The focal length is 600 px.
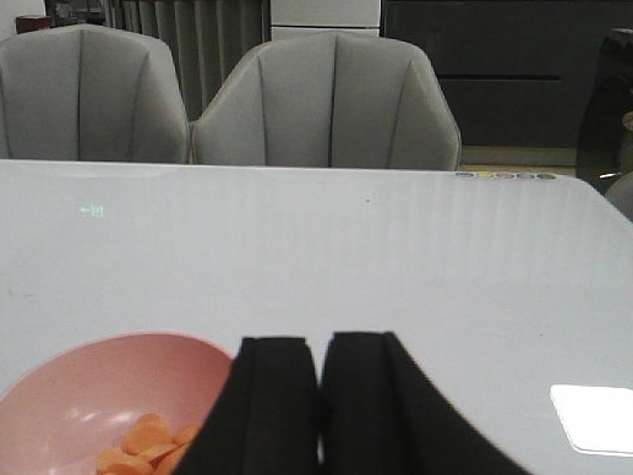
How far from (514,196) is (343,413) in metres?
0.736

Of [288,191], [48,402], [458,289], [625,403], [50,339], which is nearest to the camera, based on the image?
[48,402]

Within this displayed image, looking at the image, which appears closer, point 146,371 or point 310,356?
point 310,356

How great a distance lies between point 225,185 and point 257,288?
0.290 m

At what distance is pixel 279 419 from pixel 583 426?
372 mm

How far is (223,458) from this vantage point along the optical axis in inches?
3.03

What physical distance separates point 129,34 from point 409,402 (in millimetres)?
1236

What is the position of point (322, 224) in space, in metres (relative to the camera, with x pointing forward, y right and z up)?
(0.696, 0.007, 0.015)

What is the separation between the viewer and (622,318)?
0.523 meters

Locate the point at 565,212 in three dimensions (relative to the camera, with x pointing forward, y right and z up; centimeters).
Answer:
(73.7, 30.0, 3.1)

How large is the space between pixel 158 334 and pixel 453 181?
55.4 centimetres

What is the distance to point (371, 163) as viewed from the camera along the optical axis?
114.2cm

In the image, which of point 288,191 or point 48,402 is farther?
point 288,191

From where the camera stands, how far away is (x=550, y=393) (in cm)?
43.0

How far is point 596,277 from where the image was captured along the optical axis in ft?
1.935

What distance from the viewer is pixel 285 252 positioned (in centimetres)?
62.7

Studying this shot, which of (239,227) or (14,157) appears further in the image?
(14,157)

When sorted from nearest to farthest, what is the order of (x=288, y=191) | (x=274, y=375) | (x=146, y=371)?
1. (x=274, y=375)
2. (x=146, y=371)
3. (x=288, y=191)

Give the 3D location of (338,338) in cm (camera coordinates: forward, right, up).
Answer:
(11.6, 0.4, -1.9)

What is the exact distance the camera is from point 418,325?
0.507m

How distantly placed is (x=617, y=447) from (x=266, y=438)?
1.224ft

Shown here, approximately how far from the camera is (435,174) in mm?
862

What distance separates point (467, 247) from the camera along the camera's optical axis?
25.43 inches
